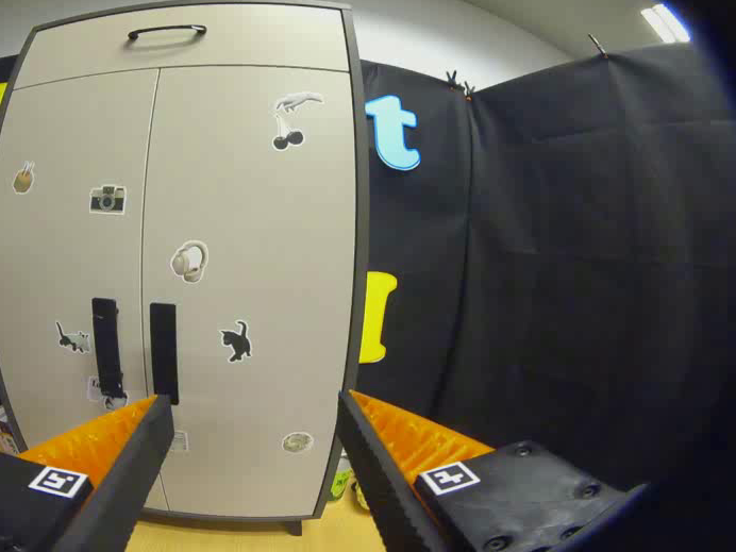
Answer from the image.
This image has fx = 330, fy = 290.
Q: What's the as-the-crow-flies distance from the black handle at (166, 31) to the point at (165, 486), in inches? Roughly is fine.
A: 36
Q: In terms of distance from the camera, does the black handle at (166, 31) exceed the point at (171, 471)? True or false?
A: False
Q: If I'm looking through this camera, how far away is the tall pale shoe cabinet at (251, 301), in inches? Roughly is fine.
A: 15
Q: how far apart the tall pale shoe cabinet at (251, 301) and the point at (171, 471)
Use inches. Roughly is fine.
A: 15
